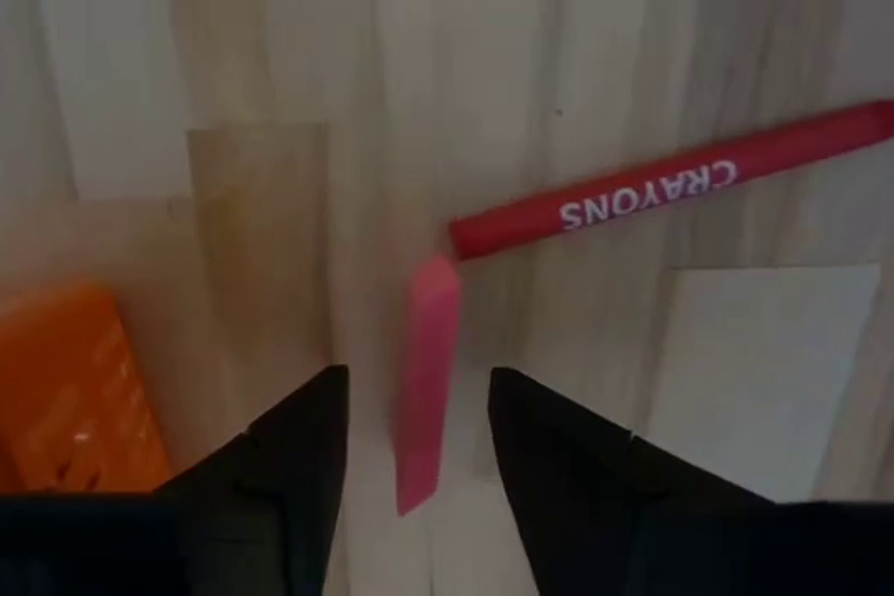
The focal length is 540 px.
In Hebrew reading order, which of the pink eraser near (426, 381) or the red crayon near (676, 176) would be read last?
A: the red crayon
B: the pink eraser

B

Turn the image a quarter turn anticlockwise: which of the pink eraser near (426, 381) or the red crayon near (676, 176) is then nearer the right-hand edge?
A: the pink eraser
B: the red crayon

A

Were the photo printed and hung upside down on a wall, which of the pink eraser near (426, 381) or the red crayon near (676, 176) would be seen nearer the floor?
A: the pink eraser
B: the red crayon

B

If the image were flipped left-to-right, on which side of the pink eraser near (426, 381) would the red crayon near (676, 176) be, left or right?
A: left
B: right

A

